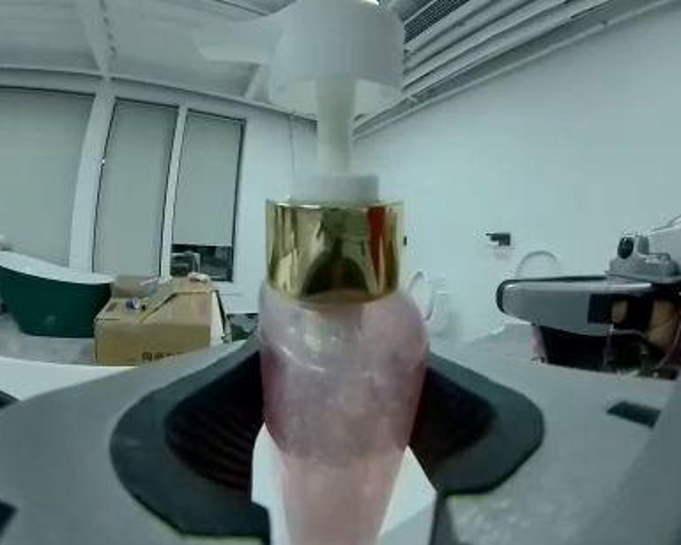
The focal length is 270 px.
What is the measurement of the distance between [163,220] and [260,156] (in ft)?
4.823

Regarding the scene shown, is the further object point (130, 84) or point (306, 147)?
point (306, 147)

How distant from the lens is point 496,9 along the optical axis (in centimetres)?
119.5

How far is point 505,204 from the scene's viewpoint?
2020 mm

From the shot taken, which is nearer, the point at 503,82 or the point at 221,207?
the point at 503,82

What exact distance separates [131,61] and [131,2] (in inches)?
37.79

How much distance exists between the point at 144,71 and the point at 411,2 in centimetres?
290.9

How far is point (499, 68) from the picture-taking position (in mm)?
1733

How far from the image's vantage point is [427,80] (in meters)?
2.101

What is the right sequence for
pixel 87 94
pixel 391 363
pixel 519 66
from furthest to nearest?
pixel 87 94
pixel 519 66
pixel 391 363

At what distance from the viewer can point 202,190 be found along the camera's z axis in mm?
2917

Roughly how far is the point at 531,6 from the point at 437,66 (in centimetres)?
97.0

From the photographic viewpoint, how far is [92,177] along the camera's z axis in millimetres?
2086

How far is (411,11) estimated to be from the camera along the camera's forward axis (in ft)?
5.071

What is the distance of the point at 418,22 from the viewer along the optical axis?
5.037 ft

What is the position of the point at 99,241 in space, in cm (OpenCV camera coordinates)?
(-267.7, -21.4, 234.0)

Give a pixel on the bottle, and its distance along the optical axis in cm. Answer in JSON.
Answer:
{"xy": [342, 406], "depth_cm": 7.1}

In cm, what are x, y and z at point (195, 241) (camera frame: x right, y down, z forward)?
(-175.6, -32.3, 296.8)
